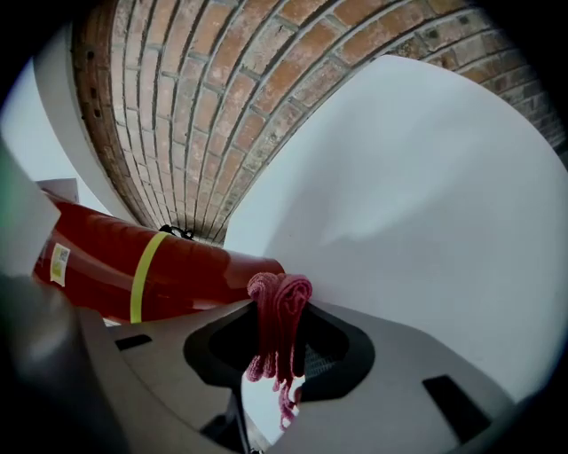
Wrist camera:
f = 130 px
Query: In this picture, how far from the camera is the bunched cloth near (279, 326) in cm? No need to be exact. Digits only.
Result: 8
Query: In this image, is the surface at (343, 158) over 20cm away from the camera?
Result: No
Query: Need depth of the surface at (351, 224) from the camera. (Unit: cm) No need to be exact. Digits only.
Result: 11
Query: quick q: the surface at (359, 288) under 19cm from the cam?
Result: Yes
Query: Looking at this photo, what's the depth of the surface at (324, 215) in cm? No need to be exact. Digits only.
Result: 14
